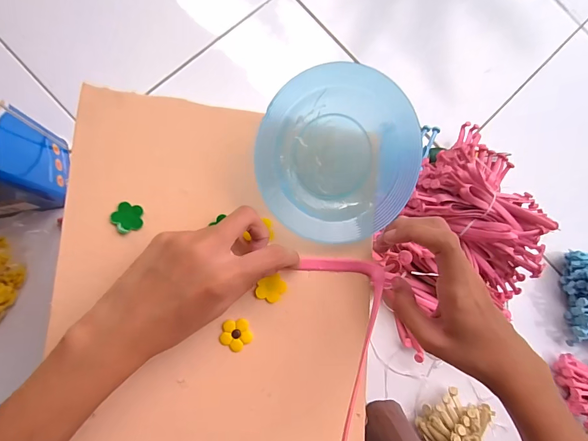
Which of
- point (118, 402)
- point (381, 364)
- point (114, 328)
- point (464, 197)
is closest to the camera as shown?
point (114, 328)

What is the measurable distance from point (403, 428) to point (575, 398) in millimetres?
353

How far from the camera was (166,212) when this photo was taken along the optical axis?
268mm

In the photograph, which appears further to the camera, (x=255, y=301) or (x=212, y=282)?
(x=255, y=301)

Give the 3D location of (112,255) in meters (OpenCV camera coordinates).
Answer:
(-0.136, 0.026, 0.259)

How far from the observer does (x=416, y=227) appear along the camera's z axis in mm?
227

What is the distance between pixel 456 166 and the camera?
1.484ft

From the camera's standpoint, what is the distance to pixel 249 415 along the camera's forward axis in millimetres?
254

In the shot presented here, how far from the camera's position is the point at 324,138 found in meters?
0.27

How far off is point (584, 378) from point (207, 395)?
55.9cm

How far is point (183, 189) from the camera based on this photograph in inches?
10.45

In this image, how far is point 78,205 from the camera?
0.26 metres

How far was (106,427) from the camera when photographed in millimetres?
246

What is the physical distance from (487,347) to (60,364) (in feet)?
0.87

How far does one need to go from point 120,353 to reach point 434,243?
0.676 feet

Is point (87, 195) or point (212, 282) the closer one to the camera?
point (212, 282)

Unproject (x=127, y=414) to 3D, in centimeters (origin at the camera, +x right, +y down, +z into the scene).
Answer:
(-12.0, 14.0, 24.9)

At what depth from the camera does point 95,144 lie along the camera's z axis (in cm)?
26.3

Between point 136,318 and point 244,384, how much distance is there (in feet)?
0.32

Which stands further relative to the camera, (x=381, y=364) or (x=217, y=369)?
(x=381, y=364)

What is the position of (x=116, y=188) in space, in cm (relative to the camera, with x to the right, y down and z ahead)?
(-13.6, -2.4, 26.4)

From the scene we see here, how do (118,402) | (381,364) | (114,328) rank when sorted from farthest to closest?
(381,364), (118,402), (114,328)

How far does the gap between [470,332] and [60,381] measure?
0.25 m
